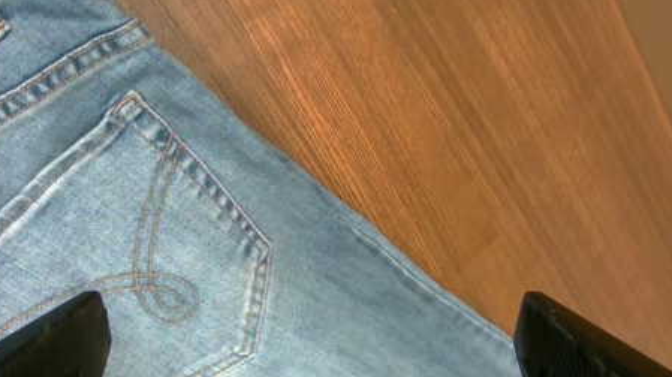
Operator: If the image were mirrored left to right before planning, on which side, right or left, would the stitched back pocket seen at x=124, y=225 appear?
Robot: right
Operator: Imagine arms parked at each side of the frame. Which arm, right or left, would need to stretch less to reach the denim seen at x=54, y=174?
Robot: left
